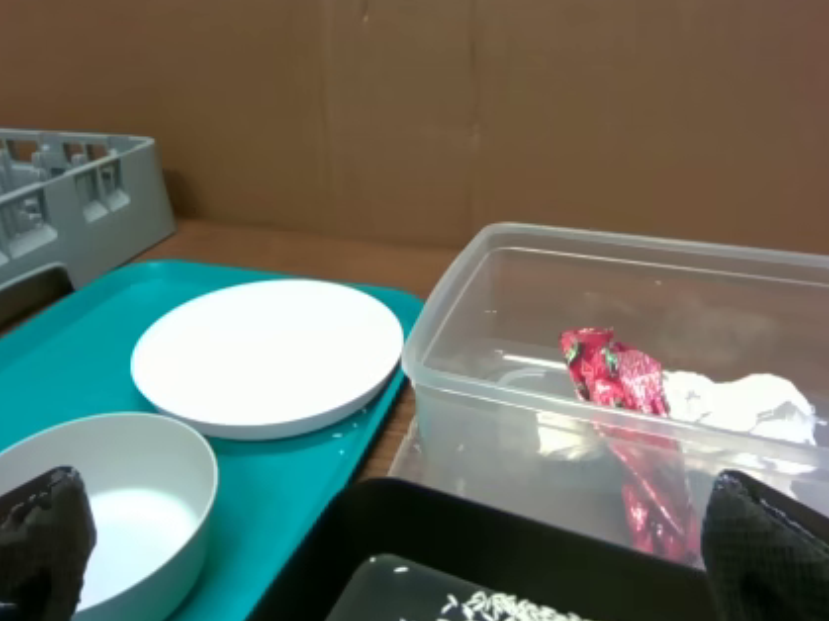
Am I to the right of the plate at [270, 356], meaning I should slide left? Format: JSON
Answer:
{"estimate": true}
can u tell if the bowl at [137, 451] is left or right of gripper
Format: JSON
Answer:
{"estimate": "left"}
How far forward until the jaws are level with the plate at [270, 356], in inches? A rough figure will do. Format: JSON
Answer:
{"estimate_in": 13}
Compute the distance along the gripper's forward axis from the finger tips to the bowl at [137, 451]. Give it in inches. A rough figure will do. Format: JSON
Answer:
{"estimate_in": 7}
